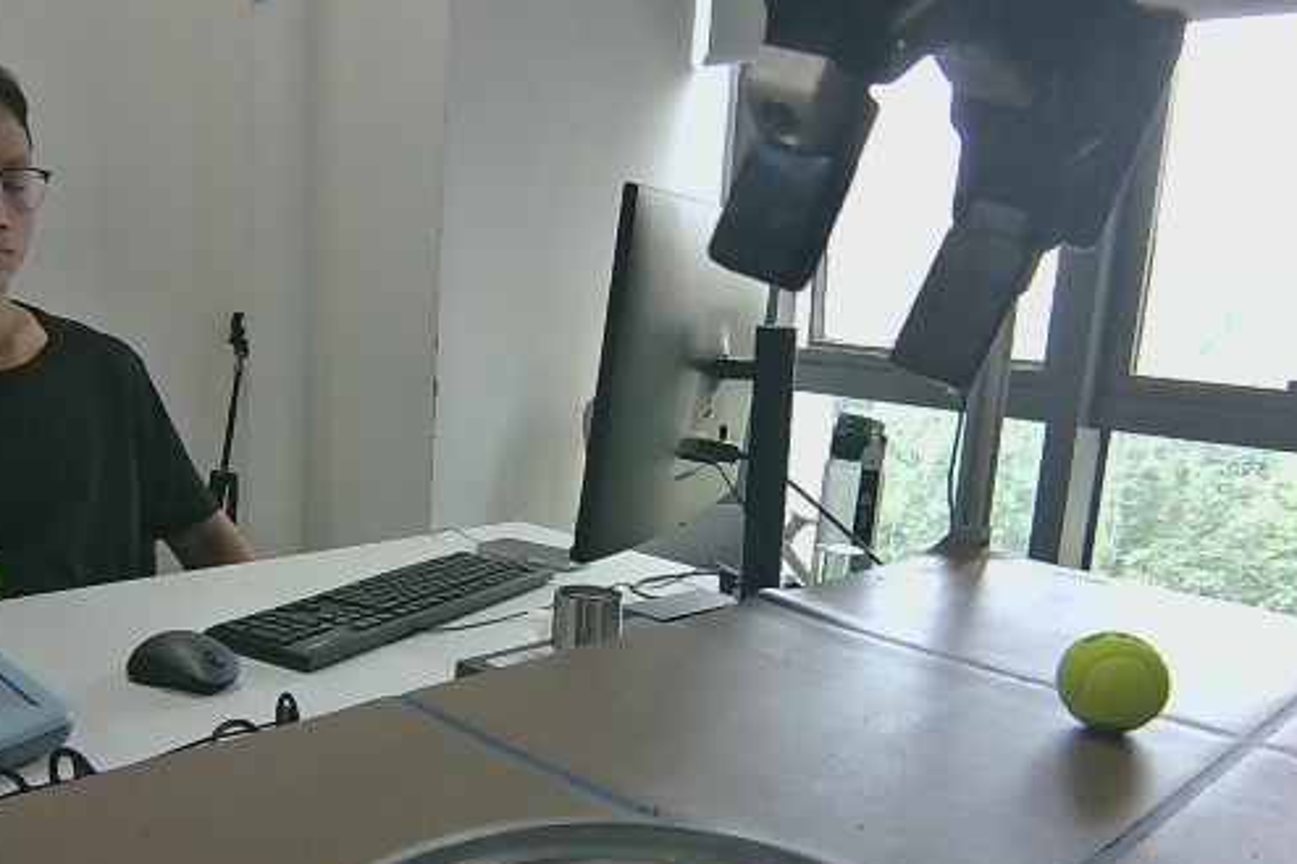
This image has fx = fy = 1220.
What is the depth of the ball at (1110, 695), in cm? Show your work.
Actual size ~ 6.3 cm
Edges: (1107, 730), (1118, 633)
Size in pixels = sqrt((1118 - 1107)**2 + (730 - 633)**2) = 98 px
Depth = focal length * actual size / size in pixels = 1220 * 6.3 / 98 = 78.4 cm
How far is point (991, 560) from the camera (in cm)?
129.3
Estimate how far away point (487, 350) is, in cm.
247.1
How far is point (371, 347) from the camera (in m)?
2.482
